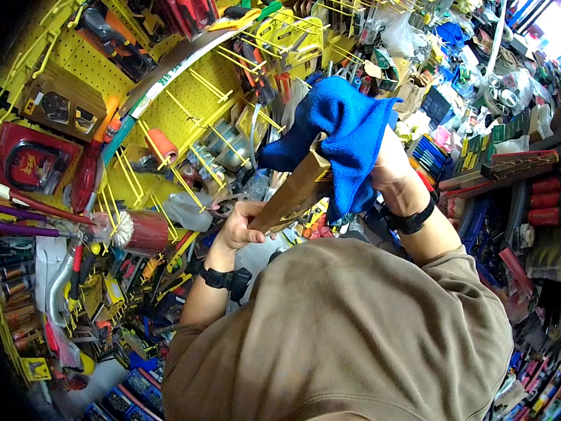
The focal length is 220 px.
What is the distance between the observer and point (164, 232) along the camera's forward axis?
0.56 metres

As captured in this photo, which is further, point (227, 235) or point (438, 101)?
point (438, 101)

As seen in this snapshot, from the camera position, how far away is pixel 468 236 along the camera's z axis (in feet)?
2.10

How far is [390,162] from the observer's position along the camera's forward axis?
208 mm

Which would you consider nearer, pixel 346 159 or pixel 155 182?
pixel 346 159

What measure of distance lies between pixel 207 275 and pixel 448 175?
1.51 meters

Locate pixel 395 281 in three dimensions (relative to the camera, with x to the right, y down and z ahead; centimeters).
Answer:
(15.1, 9.7, 24.9)

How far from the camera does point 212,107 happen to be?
2.607 ft

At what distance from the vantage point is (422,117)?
4.864ft

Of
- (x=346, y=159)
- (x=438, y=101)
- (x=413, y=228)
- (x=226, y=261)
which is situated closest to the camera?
(x=346, y=159)

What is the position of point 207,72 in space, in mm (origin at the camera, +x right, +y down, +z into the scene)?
(-270, -484, 623)

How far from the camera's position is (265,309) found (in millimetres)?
286

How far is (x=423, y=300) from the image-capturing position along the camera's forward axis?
184mm

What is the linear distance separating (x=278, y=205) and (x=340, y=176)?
97 mm

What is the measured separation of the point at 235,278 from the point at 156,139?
1.246 feet

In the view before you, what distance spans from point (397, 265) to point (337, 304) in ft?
0.36

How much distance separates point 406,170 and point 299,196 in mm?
135

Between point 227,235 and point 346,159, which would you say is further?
point 227,235

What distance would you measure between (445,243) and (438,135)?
1.65 metres

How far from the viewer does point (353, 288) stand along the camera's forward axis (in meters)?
0.27

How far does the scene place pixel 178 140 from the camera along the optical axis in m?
0.80

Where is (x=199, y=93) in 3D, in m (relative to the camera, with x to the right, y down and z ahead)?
(-0.312, -0.432, 0.685)

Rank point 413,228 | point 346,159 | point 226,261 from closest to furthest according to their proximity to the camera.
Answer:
point 346,159
point 413,228
point 226,261
